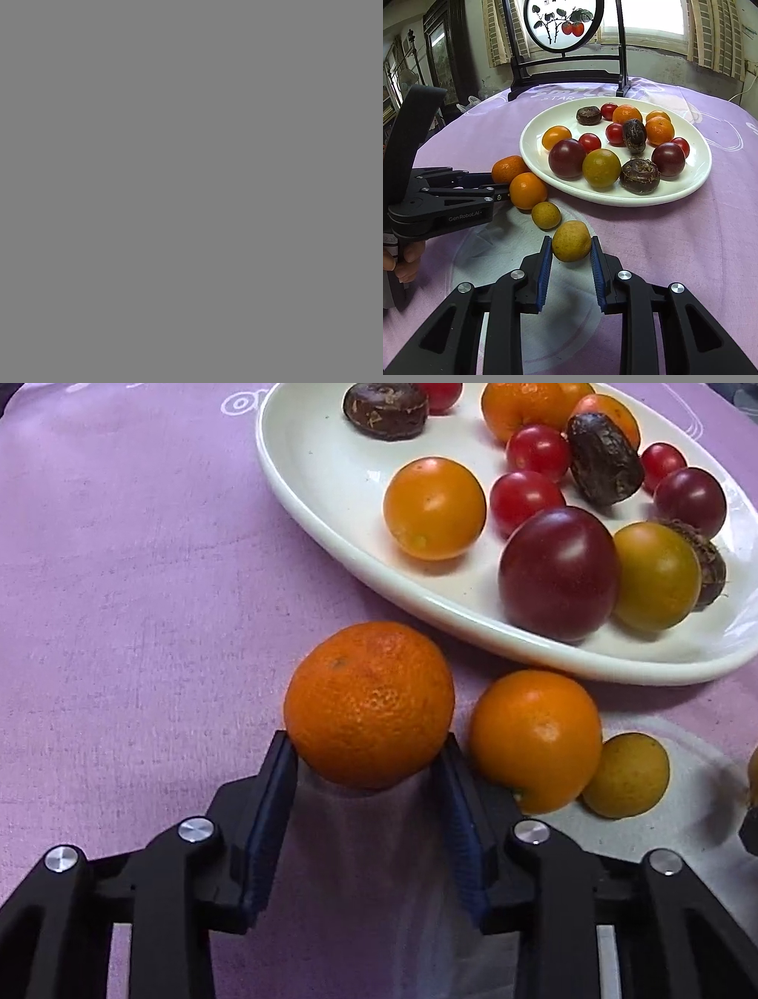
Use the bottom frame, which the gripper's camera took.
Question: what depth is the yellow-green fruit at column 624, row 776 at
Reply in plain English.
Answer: Seen from the camera, the yellow-green fruit at column 624, row 776 lies at a depth of 111 millimeters.

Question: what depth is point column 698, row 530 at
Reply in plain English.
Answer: Seen from the camera, point column 698, row 530 lies at a depth of 153 millimeters.

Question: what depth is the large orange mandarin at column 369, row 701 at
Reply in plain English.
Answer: Seen from the camera, the large orange mandarin at column 369, row 701 lies at a depth of 101 millimeters.

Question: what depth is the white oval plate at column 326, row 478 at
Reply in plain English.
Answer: Seen from the camera, the white oval plate at column 326, row 478 lies at a depth of 176 millimeters.

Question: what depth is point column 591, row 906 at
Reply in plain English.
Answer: Seen from the camera, point column 591, row 906 lies at a depth of 62 millimeters.

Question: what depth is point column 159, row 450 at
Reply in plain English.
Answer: Seen from the camera, point column 159, row 450 lies at a depth of 194 millimeters.

